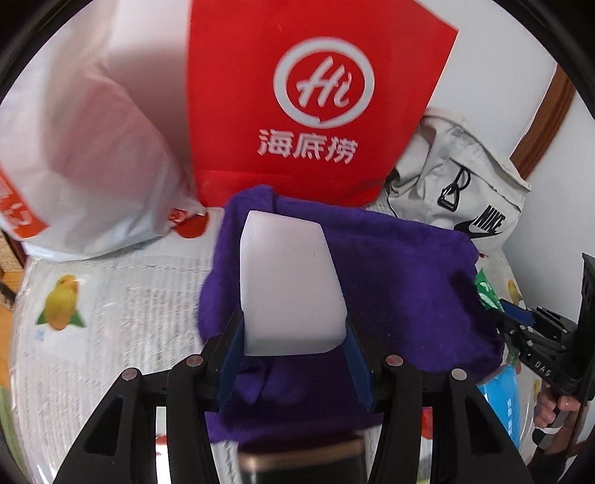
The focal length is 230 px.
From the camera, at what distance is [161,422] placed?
0.126 metres

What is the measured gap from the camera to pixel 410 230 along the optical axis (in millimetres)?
264

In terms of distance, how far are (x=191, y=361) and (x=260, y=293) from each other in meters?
0.048

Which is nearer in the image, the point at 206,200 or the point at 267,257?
the point at 267,257

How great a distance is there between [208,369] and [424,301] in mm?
253

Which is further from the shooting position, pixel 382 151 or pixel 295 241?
pixel 382 151

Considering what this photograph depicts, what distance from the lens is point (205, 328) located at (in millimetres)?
147

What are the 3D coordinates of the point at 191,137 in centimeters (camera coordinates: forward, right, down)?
(17.2, -9.3, -11.0)

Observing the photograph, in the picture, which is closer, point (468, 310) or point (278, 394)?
point (278, 394)

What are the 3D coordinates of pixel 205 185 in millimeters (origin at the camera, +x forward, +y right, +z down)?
(223, -95, -79)

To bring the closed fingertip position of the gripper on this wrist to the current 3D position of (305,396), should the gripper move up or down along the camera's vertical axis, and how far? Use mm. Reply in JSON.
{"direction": "down", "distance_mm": 73}

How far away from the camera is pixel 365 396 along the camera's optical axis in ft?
0.218

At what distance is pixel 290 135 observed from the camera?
184mm

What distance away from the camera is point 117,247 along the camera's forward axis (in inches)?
6.85

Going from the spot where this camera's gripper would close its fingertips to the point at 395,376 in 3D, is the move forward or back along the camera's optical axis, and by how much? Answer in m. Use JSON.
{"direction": "back", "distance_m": 0.067}

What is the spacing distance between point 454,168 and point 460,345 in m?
0.222

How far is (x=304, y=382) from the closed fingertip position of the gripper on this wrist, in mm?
72

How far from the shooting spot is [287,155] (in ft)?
0.665

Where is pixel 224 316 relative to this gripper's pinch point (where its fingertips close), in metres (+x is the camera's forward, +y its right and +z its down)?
(0.028, -0.050, 0.007)

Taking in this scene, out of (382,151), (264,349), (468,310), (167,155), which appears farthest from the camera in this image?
(468,310)

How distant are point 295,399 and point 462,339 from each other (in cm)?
21.7

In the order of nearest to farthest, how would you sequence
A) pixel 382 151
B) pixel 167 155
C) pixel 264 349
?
pixel 264 349
pixel 167 155
pixel 382 151

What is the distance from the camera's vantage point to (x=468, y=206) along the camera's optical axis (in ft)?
0.800

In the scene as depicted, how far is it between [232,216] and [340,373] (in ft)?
0.552

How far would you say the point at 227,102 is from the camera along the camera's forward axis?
0.149 m

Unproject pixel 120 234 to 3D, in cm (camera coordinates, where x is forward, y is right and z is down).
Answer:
(16.6, -16.0, -2.2)

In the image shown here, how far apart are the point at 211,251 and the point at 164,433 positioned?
17.9cm
